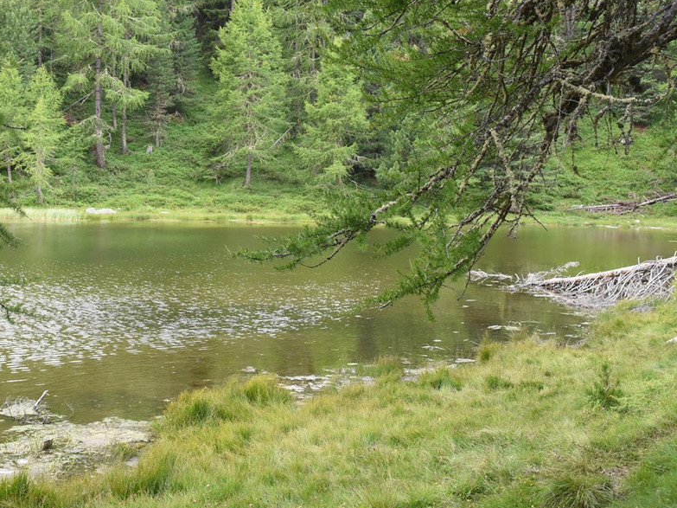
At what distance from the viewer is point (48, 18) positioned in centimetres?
5346

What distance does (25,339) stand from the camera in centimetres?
1493

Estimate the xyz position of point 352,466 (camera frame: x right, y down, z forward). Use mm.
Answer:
(132, 2277, 7175)

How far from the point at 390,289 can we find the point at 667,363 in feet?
23.8

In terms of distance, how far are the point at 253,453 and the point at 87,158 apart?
4764 cm

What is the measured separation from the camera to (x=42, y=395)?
35.6 ft

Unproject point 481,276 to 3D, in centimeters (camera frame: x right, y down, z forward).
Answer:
(525, 82, 2508)

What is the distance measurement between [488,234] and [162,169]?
49619 mm

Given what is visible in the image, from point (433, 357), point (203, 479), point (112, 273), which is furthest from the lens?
point (112, 273)

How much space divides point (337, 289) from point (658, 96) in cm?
1819

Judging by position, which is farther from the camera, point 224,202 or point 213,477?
point 224,202

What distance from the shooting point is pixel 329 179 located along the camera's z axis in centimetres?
4897

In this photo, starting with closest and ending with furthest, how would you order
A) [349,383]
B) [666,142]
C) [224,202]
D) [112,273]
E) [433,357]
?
[666,142]
[349,383]
[433,357]
[112,273]
[224,202]

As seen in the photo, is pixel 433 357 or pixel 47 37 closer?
pixel 433 357

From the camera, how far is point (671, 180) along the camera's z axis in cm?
5221

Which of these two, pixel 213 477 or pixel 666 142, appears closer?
pixel 666 142

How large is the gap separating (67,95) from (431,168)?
2198 inches

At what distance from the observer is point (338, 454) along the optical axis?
774cm

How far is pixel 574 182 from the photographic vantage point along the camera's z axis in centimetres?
5377

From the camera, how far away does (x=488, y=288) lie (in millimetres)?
23723

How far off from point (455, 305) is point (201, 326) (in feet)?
26.8

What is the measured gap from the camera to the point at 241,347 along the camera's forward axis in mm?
15253

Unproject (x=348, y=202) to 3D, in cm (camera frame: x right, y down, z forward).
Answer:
(6, -30, 390)
